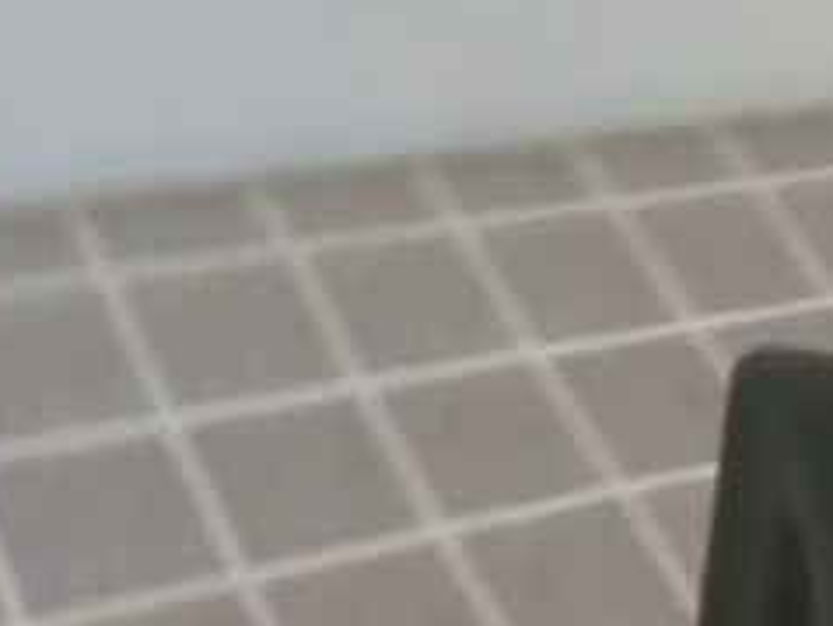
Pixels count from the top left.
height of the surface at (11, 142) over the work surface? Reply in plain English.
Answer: The surface at (11, 142) is 1.9 cm above the work surface.
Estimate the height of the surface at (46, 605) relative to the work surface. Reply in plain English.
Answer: The surface at (46, 605) is 0.0 cm above the work surface.
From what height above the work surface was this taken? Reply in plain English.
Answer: The camera is 34.0 cm above the work surface.
